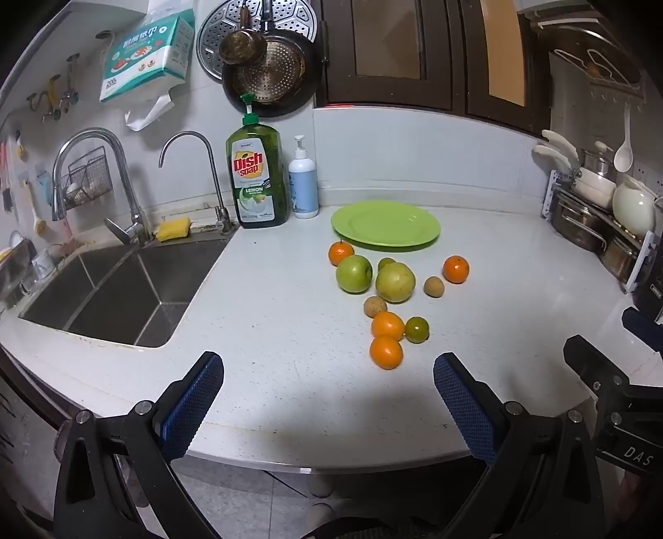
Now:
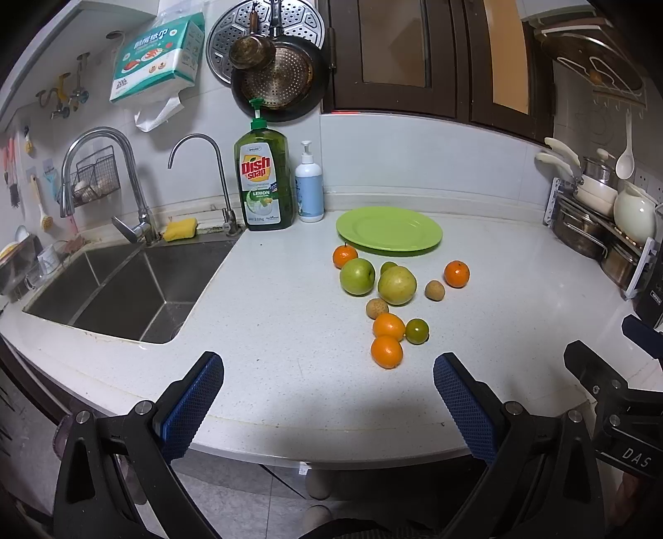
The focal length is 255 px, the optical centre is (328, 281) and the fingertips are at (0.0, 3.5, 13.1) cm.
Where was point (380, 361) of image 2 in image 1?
[379, 362]
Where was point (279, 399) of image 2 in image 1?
[276, 404]
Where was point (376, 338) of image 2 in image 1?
[375, 337]
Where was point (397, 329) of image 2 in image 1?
[396, 328]
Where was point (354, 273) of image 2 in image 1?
[351, 271]
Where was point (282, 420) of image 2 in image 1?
[280, 426]
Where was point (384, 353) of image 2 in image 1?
[384, 353]
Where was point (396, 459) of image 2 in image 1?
[398, 464]
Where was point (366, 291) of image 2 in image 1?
[363, 289]
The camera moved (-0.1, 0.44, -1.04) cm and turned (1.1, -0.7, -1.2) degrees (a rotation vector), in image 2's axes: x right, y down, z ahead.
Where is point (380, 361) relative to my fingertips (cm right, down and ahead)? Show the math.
In image 1: (379, 362)
Lens distortion: small
Without the rotation = (379, 362) rotated by (-1.1, 0.7, 1.2) degrees = (381, 369)
Shift in y = 369 - 361 = 8 px, too small to triangulate
Estimated depth ≈ 24.6 cm
Right of the camera ≈ 5.3 cm
Down from the camera ≈ 8.2 cm
Offset = (right, down, depth) - fingertips = (5.3, 8.2, 24.6) - (0.0, 3.5, 13.1) = (5.3, 4.7, 11.5) cm
Between the fingers? no
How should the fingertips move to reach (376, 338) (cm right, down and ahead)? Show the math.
In image 1: (375, 337)
Lens distortion: small
Without the rotation = (375, 337) rotated by (-1.1, 0.7, 1.2) degrees = (377, 343)
Shift in y = 343 - 338 = 5 px, too small to triangulate
Estimated depth ≈ 28.2 cm
Right of the camera ≈ 5.5 cm
Down from the camera ≈ 6.5 cm
Offset = (right, down, depth) - fingertips = (5.5, 6.5, 28.2) - (0.0, 3.5, 13.1) = (5.5, 3.0, 15.1) cm
Between the fingers? no
